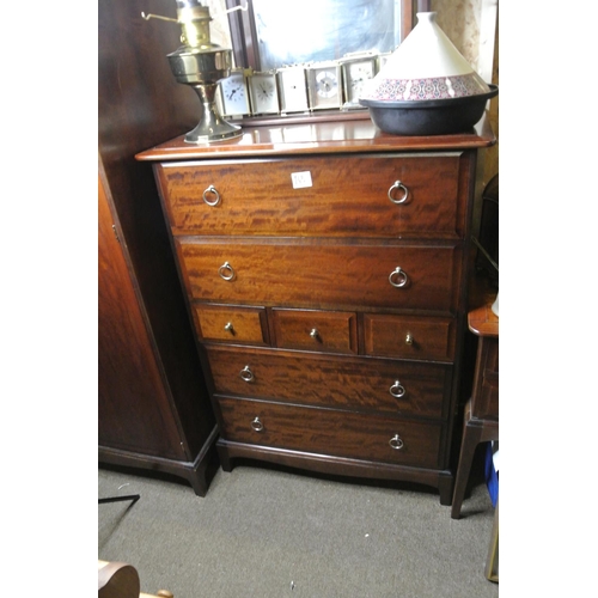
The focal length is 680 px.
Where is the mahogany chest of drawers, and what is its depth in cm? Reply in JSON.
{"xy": [327, 292], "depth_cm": 189.6}
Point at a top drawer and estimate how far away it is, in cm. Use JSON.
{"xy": [319, 195], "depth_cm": 176.7}
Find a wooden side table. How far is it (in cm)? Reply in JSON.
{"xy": [480, 398], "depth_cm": 189.0}
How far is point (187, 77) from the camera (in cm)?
187.2
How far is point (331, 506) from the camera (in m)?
2.225
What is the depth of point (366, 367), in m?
1.998
